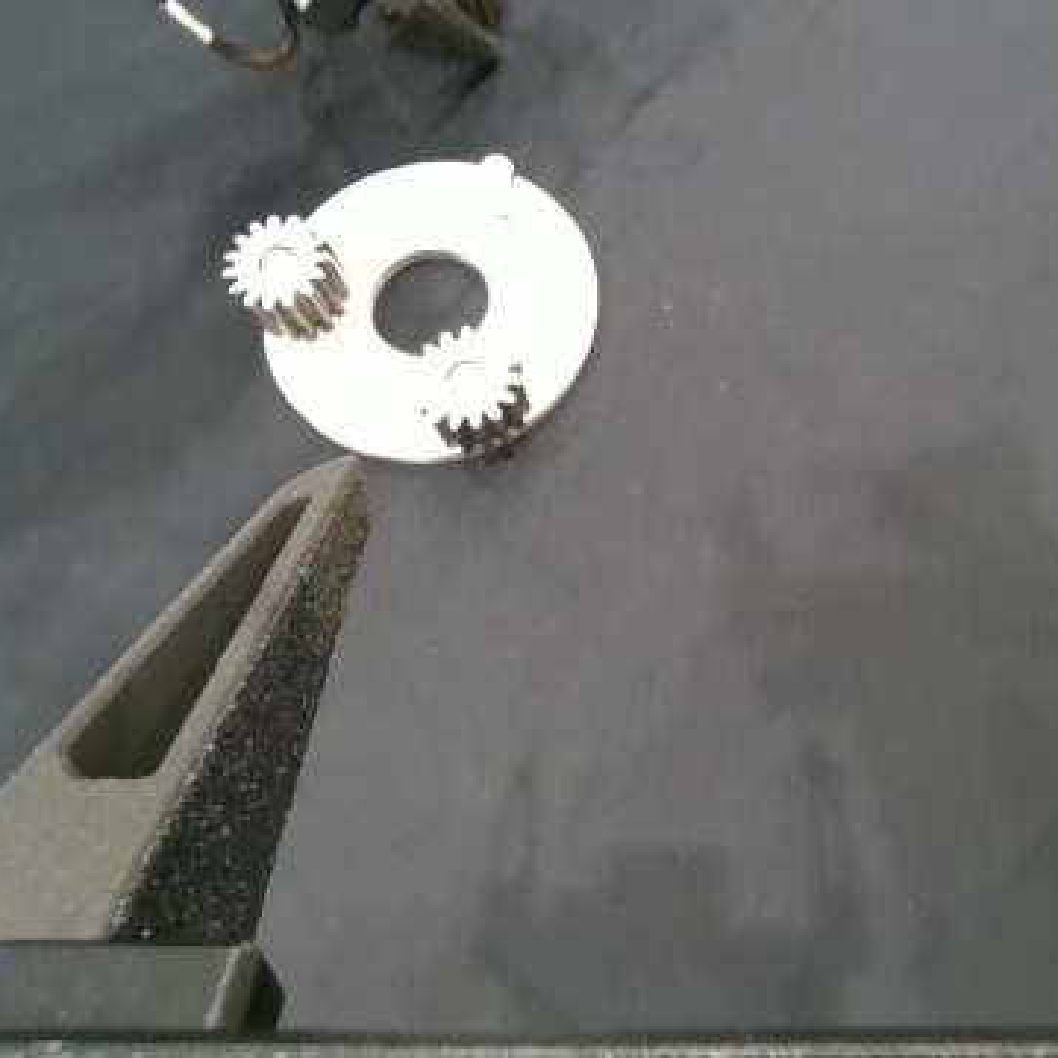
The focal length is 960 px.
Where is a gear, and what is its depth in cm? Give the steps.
Position in the image: (283, 274)
Edges: (245, 235), (333, 322)
Span in pixels = √((333 − 245)² + (322 − 235)²) = 124 px
Real span ≈ 4.7 cm
Depth = focal length × real span / span in pixels = 960 × 4.7 / 124 = 36.4 cm
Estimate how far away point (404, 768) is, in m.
0.35
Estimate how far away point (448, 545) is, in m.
0.37
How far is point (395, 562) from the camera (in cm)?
37.1
